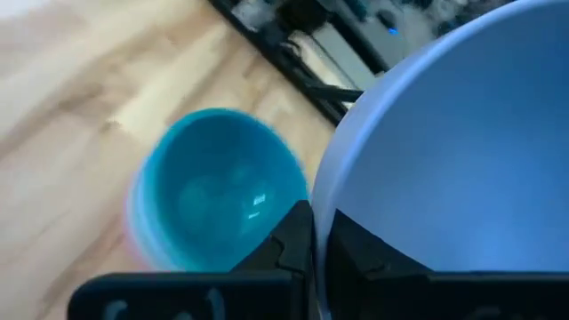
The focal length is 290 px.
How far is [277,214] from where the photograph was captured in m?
0.276

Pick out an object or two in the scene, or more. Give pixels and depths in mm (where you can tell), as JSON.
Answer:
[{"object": "lavender bowl", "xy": [444, 152], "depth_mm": 123}, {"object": "teal bowl", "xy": [213, 192]}]

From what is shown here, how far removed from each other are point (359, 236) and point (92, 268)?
281 millimetres

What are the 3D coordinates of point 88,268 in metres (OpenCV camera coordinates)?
(-0.180, 0.096, 0.258)

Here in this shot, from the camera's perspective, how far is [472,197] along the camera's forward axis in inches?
5.28

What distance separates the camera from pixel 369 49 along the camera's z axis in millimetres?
881

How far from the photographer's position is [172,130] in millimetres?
225

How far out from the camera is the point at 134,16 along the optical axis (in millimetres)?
400

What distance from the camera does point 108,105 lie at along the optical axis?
0.329m

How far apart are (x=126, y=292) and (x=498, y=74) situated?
0.135m

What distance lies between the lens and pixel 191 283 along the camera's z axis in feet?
0.113

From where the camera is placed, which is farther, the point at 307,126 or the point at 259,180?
the point at 307,126

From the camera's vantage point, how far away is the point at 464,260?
13.7 centimetres

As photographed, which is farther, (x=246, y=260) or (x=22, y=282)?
(x=22, y=282)

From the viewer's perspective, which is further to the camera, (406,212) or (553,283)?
(406,212)

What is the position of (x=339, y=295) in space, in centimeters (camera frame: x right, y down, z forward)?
(1.3, 3.4, 7.4)

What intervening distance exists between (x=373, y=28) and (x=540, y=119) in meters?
0.946

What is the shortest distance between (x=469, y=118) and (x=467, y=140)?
0.010m
